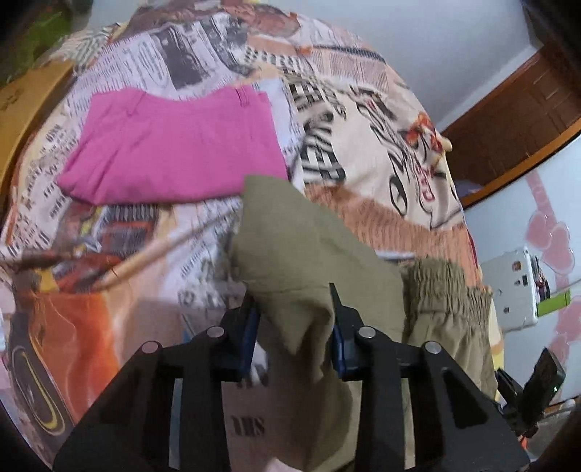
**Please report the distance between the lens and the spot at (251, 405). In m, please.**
0.103

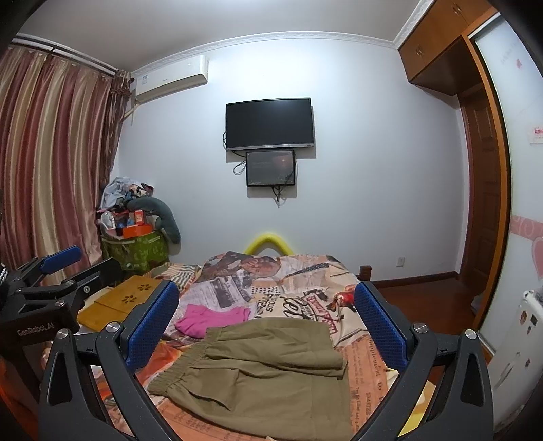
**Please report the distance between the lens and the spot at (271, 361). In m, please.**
0.398

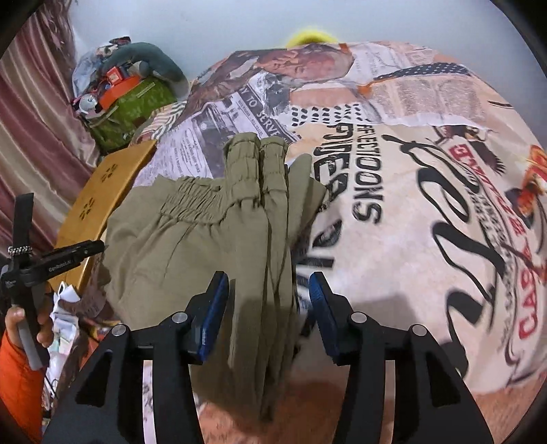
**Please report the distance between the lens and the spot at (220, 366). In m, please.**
0.096

